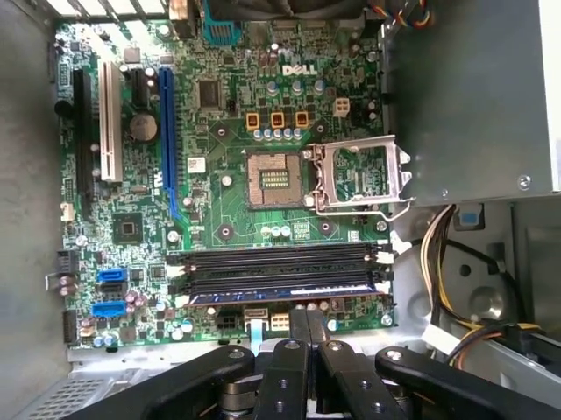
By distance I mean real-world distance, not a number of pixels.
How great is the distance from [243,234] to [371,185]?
0.104 meters

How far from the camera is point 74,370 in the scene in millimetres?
260

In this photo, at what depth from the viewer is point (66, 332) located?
0.247 meters

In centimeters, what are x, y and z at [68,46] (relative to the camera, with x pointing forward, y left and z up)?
(25.4, 15.8, 12.4)

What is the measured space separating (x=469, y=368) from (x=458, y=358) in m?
0.019

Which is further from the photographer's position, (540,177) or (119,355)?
(119,355)

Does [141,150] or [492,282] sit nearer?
[141,150]

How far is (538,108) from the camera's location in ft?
0.423

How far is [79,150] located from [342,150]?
19.1cm

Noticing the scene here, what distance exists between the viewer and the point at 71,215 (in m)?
0.251

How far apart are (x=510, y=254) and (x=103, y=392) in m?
0.320

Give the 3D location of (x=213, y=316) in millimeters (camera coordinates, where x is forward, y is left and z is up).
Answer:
(257, 50, -76)

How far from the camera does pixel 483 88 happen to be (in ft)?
0.526

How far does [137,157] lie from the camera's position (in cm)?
25.6

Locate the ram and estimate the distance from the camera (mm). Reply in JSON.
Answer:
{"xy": [289, 295], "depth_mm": 236}

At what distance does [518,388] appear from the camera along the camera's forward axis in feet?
0.657

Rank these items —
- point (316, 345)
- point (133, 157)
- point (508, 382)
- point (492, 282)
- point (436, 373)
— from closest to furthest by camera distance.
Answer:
point (436, 373) → point (316, 345) → point (508, 382) → point (133, 157) → point (492, 282)

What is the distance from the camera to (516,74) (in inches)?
5.48
